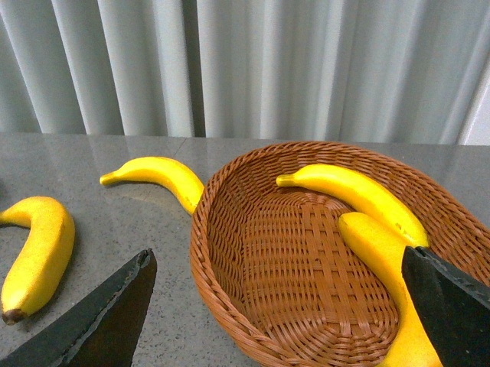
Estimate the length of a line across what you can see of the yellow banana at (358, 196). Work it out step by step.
Actual span ~ 16.1 cm
Edge pixels: (298, 170), (421, 224)
Span in pixels = sqrt((421 - 298)**2 + (224 - 170)**2) = 134 px
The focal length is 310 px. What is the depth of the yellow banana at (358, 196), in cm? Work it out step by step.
Distance = focal length * actual span / span in pixels = 310 * 16.1 / 134 = 37.2 cm
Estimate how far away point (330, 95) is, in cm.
60.6
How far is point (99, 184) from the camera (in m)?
0.46
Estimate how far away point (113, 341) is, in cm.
7.4
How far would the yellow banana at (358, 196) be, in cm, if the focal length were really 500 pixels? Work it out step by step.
Distance = focal length * actual span / span in pixels = 500 * 16.1 / 134 = 60.1 cm
